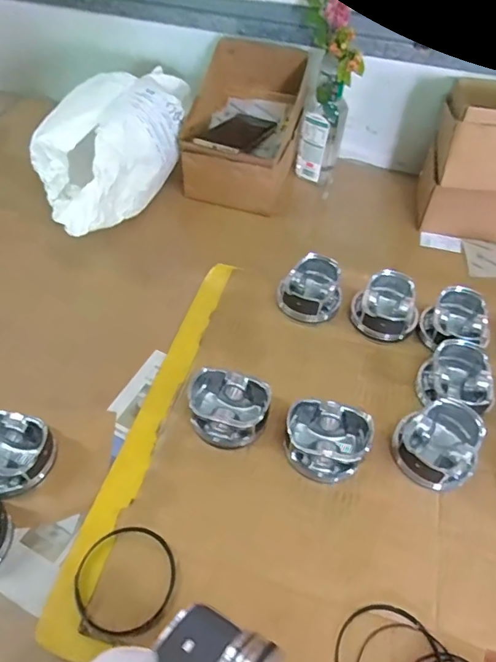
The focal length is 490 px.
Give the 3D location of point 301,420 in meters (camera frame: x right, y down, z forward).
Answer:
(0.058, 0.098, 0.536)

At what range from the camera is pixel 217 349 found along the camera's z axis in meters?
0.608

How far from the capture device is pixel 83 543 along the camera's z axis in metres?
0.460

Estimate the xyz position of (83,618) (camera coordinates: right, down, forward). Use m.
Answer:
(-0.141, 0.246, 0.420)

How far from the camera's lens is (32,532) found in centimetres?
47.3

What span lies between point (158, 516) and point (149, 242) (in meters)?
0.511

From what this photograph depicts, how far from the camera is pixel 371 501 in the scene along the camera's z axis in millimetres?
492

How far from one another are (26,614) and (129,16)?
0.949 metres

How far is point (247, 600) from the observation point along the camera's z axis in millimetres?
436

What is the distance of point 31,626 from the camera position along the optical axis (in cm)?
42.0

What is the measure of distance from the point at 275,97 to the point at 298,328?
42.5cm

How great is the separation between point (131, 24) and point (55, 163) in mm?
382

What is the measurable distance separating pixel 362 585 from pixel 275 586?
0.078 meters

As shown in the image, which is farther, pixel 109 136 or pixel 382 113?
pixel 382 113

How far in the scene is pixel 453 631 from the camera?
1.379ft

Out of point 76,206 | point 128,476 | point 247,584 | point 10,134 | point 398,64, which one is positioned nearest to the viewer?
point 247,584

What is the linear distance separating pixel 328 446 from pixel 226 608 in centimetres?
17.4

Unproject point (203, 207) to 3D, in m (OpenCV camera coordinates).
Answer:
(-0.081, -0.226, 0.894)

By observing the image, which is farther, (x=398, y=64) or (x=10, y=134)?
(x=10, y=134)

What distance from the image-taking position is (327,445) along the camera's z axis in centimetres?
49.6

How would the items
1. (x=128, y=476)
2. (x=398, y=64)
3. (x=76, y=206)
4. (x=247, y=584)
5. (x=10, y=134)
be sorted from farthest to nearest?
(x=10, y=134)
(x=398, y=64)
(x=76, y=206)
(x=128, y=476)
(x=247, y=584)

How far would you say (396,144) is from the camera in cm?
83.3

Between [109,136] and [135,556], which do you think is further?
[109,136]
